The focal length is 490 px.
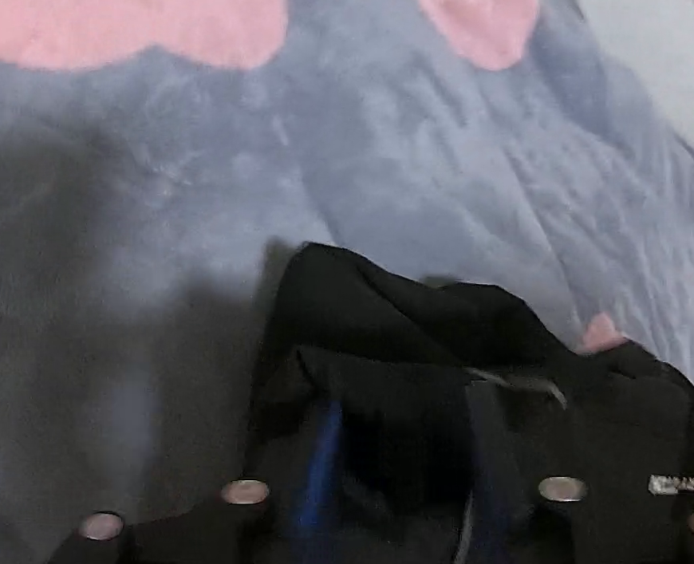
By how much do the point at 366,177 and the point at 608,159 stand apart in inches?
13.64

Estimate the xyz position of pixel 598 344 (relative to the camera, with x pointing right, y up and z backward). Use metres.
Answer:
(0.226, -0.058, -0.403)

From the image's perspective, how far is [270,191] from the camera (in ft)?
0.723

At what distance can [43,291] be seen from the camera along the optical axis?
15.9 cm

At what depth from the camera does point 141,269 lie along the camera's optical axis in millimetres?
185

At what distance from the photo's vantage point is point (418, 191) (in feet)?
0.920

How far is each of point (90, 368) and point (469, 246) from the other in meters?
0.231

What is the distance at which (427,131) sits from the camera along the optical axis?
0.970ft

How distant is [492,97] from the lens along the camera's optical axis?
14.44 inches

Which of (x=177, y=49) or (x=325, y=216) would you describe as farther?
(x=325, y=216)

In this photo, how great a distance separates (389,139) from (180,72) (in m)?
0.126

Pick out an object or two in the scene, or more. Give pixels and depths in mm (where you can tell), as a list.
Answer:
- grey fleece blanket (100, 163): 176 mm
- black garment (419, 347)

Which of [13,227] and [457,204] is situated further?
[457,204]

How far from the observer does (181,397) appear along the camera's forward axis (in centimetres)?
18.8

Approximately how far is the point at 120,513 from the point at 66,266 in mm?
95

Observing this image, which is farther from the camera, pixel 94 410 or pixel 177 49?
pixel 177 49

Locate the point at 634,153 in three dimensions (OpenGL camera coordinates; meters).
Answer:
(0.332, 0.150, -0.491)

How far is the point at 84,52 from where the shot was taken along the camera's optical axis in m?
0.168
